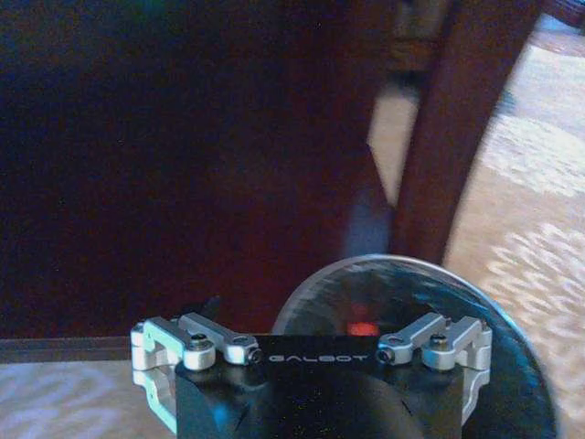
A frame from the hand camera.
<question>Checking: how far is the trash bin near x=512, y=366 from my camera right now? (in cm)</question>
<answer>~30.4 cm</answer>
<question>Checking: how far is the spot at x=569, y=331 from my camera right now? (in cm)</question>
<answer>~57.5 cm</answer>
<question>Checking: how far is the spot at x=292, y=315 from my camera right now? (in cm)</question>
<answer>~31.0 cm</answer>
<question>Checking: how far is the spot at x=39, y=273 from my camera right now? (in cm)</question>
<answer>~57.0 cm</answer>
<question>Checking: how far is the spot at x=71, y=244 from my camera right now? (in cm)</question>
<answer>~60.2 cm</answer>
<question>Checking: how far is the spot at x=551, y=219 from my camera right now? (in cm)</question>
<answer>~75.3 cm</answer>
